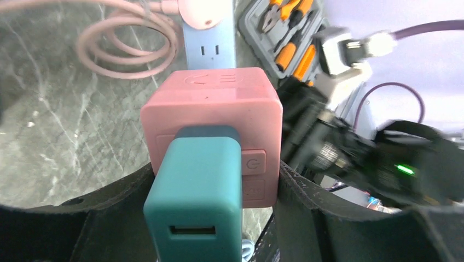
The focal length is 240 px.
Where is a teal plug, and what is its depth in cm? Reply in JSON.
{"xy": [192, 207], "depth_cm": 7.1}
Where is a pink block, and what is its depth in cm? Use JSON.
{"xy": [216, 96], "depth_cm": 10.3}
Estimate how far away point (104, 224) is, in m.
0.07
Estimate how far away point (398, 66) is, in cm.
58.0
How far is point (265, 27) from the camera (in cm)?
36.6
